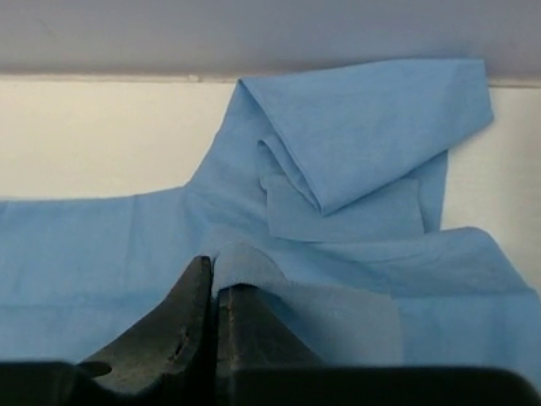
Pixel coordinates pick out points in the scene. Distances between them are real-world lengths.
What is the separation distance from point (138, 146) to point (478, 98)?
0.271m

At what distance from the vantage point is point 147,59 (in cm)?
45.0

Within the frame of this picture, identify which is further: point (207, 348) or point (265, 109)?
point (265, 109)

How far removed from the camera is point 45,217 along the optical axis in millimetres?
441

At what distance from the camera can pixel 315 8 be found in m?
0.365

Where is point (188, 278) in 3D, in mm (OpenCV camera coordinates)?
(-19, 17, 121)

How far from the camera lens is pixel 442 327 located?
1.196 ft

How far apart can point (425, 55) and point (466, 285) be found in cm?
17.1

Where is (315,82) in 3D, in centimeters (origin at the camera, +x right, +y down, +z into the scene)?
(3.4, -9.3, 41.6)

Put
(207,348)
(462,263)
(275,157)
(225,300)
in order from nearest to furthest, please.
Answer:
1. (207,348)
2. (225,300)
3. (462,263)
4. (275,157)

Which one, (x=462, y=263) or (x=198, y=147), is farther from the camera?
(x=198, y=147)

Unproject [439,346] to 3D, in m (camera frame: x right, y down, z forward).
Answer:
(0.111, 0.095, 0.362)

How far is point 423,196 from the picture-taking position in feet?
1.300

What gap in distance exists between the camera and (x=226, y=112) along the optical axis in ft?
1.453

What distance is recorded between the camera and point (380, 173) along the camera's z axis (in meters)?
0.384

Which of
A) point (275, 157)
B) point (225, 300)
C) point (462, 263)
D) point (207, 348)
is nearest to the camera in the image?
point (207, 348)

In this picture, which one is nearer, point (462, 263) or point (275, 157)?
point (462, 263)

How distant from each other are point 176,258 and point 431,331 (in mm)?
190

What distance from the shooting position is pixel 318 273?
15.25 inches

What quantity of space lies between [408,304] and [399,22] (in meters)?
0.192

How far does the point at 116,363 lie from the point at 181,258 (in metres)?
0.339

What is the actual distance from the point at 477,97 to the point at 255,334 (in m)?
0.358

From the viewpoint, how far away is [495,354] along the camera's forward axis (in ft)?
1.152
